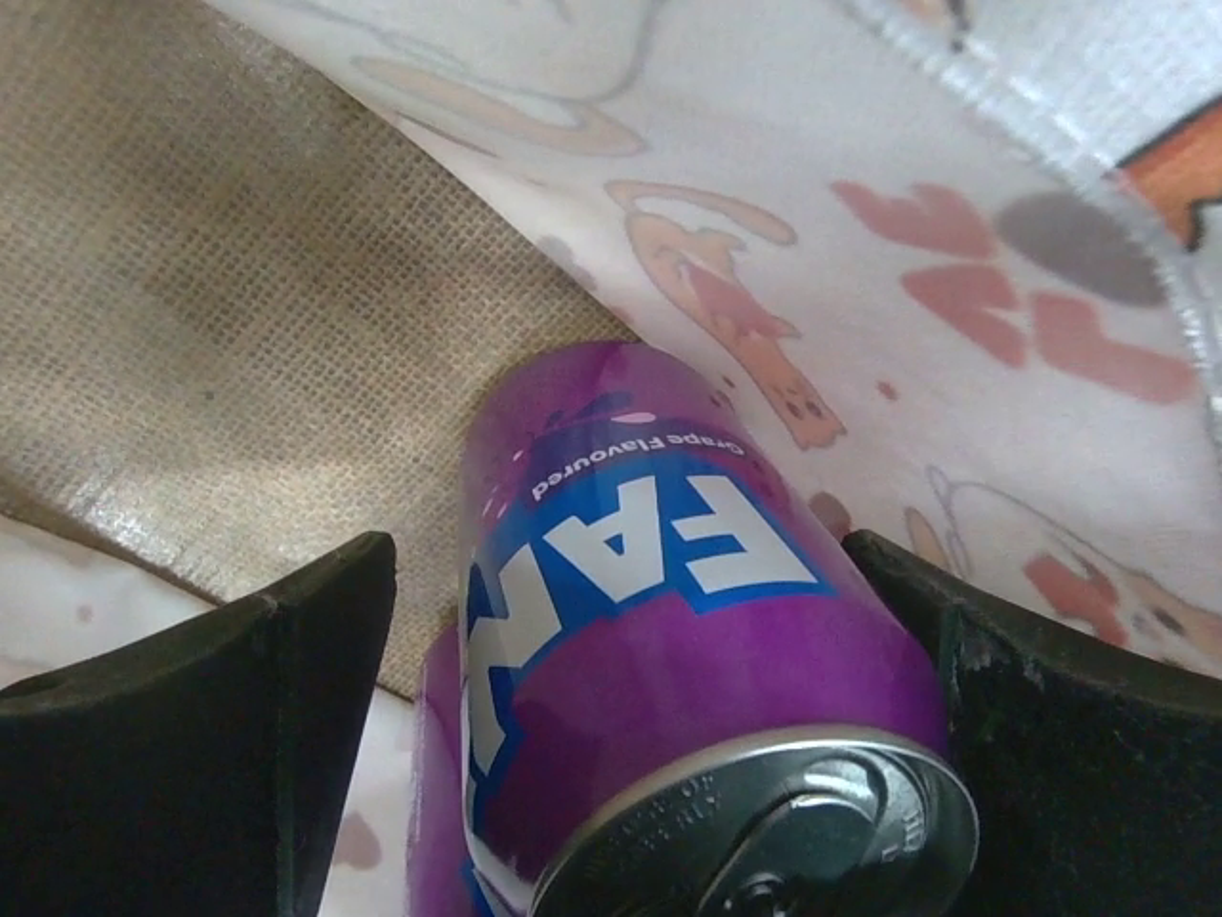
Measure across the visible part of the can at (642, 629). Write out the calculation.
True span ≈ 5.9 cm
Edge pixels: (461, 631), (902, 627)
Span in the image = √((902 - 461)² + (631 - 627)²) = 441 px
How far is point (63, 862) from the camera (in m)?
0.065
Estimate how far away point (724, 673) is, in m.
0.078
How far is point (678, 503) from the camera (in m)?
0.102
